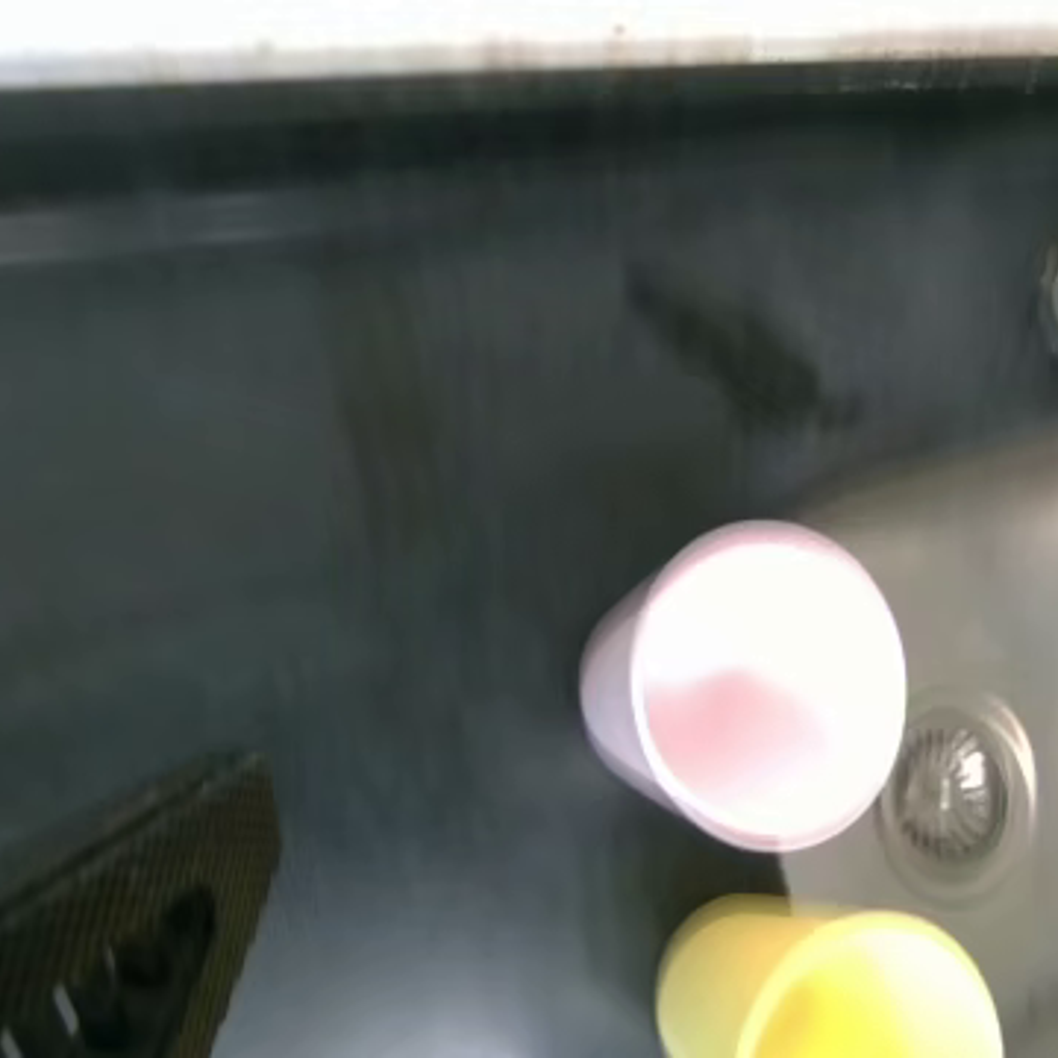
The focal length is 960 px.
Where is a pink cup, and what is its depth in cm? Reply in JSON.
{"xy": [792, 645], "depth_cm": 26.8}
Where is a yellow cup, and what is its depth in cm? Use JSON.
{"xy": [771, 1003], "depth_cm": 22.4}
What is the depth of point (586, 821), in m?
0.302
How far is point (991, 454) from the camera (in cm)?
40.3
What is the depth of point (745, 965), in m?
0.244
